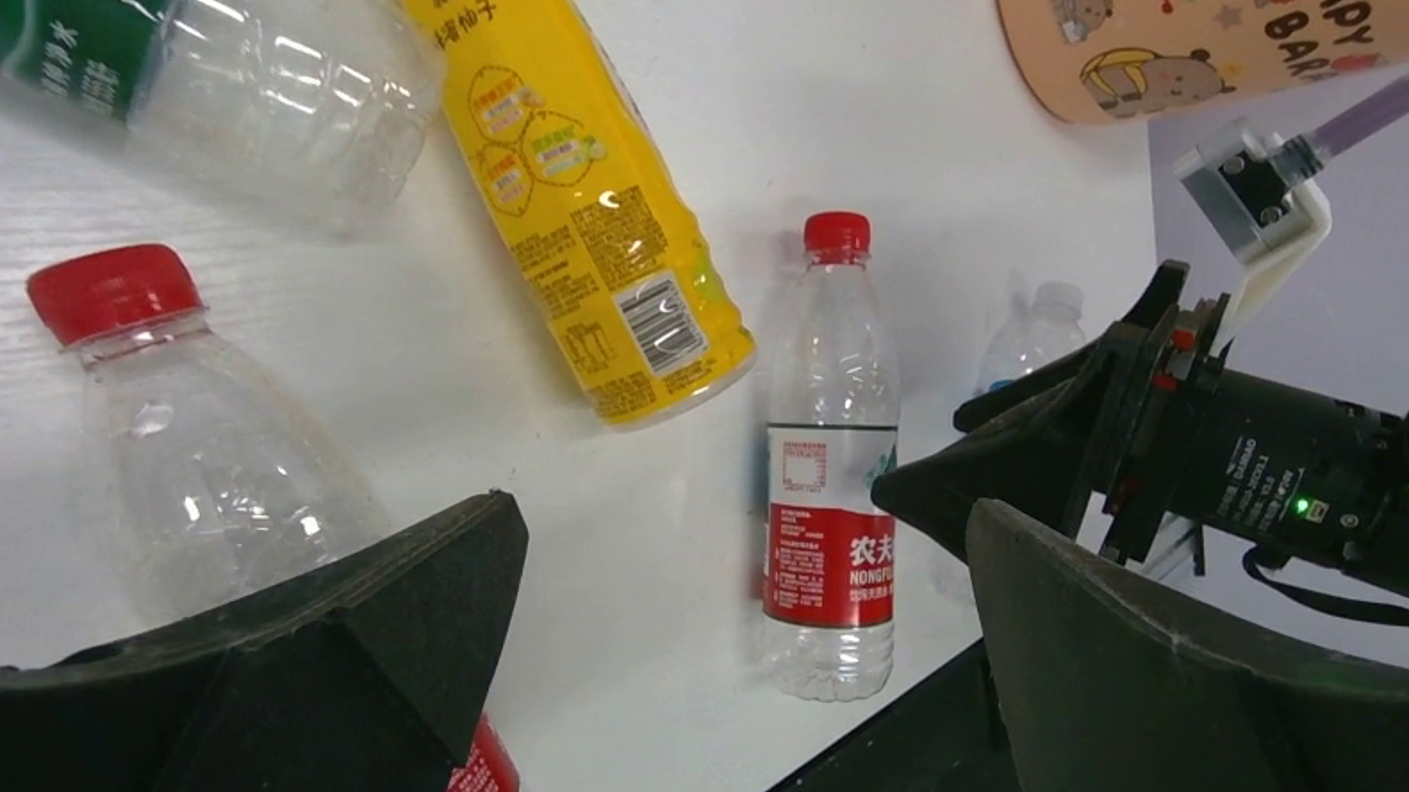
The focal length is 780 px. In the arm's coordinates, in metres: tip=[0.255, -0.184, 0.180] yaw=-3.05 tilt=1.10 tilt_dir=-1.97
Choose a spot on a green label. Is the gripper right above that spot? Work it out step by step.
Green label: at (75, 31)
Where the gripper would land: (432, 472)
Gap right in the picture ≈ -0.098 m
Gap up in the picture ≈ 0.105 m
Picture right, in the arm's axes = (cos(yaw), sin(yaw)) = (cos(-3.05), sin(-3.05)) = (-0.996, -0.091)
Picture up, in the arm's axes = (-sin(yaw), cos(yaw)) = (0.091, -0.996)
Move = gap right × picture right + gap up × picture up = -0.098 × (-0.996, -0.091) + 0.105 × (0.091, -0.996) = (0.107, -0.096) m
Target = tip + move = (0.255, -0.184) + (0.107, -0.096) = (0.362, -0.280) m
Distance to move = √(0.107² + (-0.096)²) = 0.144 m
Lined up (within 0.02 m)? 0.144 ≥ 0.02, so no
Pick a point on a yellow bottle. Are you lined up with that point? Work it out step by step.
Yellow bottle: at (596, 223)
Where the gripper would land: (432, 472)
Gap right in the picture ≈ 0.031 m
Gap up in the picture ≈ 0.084 m
Picture right, in the arm's axes = (cos(yaw), sin(yaw)) = (cos(-3.05), sin(-3.05)) = (-0.996, -0.091)
Picture up, in the arm's axes = (-sin(yaw), cos(yaw)) = (0.091, -0.996)
Move = gap right × picture right + gap up × picture up = 0.031 × (-0.996, -0.091) + 0.084 × (0.091, -0.996) = (-0.023, -0.086) m
Target = tip + move = (0.255, -0.184) + (-0.023, -0.086) = (0.232, -0.270) m
Distance to move = √((-0.023)² + (-0.086)²) = 0.089 m
Lined up (within 0.02 m)? 0.089 ≥ 0.02, so no
